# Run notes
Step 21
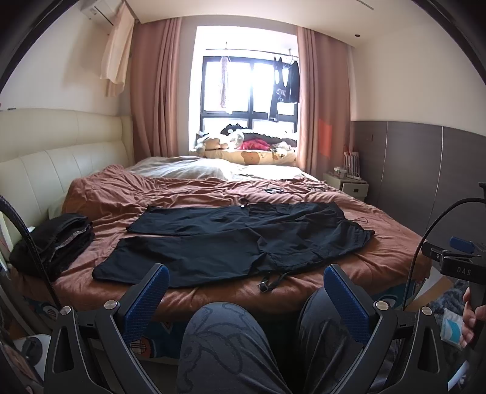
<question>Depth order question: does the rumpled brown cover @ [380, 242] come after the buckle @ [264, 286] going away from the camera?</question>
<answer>Yes.</answer>
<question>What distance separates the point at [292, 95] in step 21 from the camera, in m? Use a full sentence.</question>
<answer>From where the picture was taken, the point at [292, 95] in step 21 is about 2.07 meters away.</answer>
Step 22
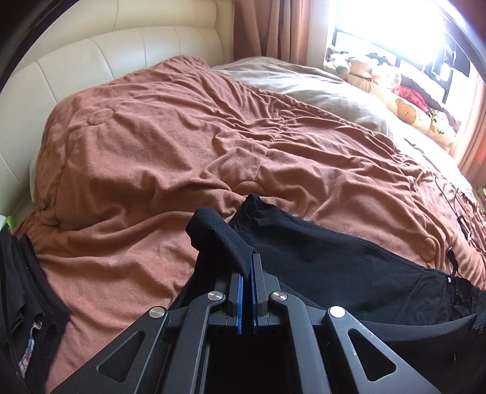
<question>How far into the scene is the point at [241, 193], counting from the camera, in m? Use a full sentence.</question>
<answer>As far as I can tell, the point at [241, 193] is 0.30 meters from the camera.</answer>
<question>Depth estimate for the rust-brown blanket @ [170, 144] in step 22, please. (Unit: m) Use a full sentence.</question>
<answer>The camera is separated from the rust-brown blanket @ [170, 144] in step 22 by 0.27 meters.</answer>
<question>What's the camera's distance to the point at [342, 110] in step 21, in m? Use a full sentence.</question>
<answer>The depth at the point at [342, 110] in step 21 is 1.82 meters.</answer>
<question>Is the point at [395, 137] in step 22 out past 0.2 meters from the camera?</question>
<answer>Yes.</answer>
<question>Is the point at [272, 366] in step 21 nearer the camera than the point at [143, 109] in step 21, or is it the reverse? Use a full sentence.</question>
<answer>Of the point at [143, 109] in step 21 and the point at [272, 366] in step 21, the one nearer the lens is the point at [272, 366] in step 21.</answer>
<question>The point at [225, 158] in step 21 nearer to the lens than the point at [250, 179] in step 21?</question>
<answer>No.</answer>
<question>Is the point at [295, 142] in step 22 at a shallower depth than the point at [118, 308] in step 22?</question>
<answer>No.</answer>
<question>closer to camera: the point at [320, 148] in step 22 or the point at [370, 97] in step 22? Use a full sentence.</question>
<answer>Comparing the point at [320, 148] in step 22 and the point at [370, 97] in step 22, the smaller distance from the camera belongs to the point at [320, 148] in step 22.</answer>
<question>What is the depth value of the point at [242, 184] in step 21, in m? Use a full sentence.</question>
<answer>The depth of the point at [242, 184] in step 21 is 1.24 meters.</answer>
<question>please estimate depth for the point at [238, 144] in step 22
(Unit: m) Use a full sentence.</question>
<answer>The distance between the lens and the point at [238, 144] in step 22 is 0.35 meters.</answer>
